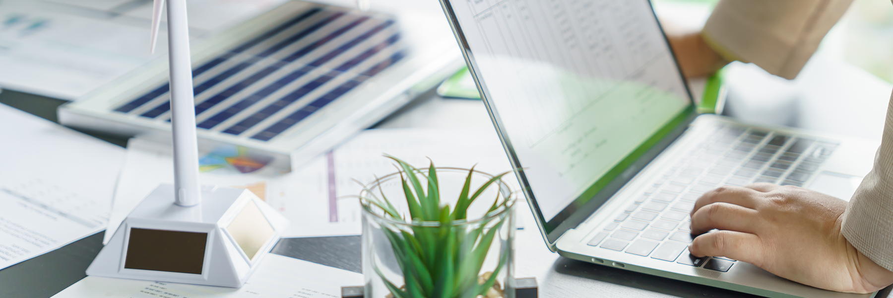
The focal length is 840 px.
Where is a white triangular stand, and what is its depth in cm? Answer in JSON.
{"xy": [192, 238], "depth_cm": 55.6}
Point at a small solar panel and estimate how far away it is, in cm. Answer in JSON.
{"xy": [281, 74], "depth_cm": 85.4}
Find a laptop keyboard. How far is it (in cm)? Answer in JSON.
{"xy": [701, 176], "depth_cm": 70.2}
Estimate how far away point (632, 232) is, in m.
0.612
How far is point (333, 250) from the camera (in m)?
0.612
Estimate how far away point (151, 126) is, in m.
0.742
